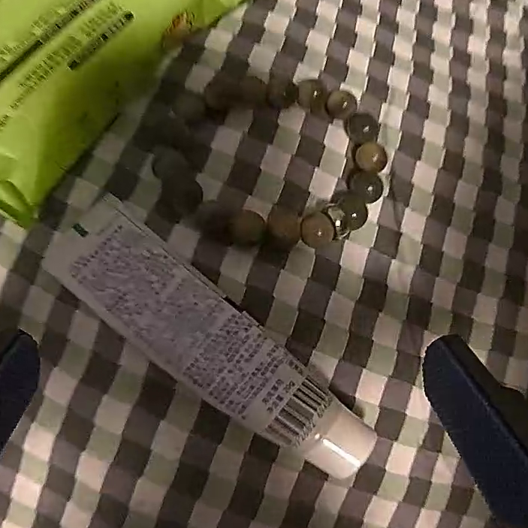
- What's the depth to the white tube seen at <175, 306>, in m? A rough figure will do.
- 0.14 m
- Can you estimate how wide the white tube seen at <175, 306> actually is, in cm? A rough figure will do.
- 3 cm
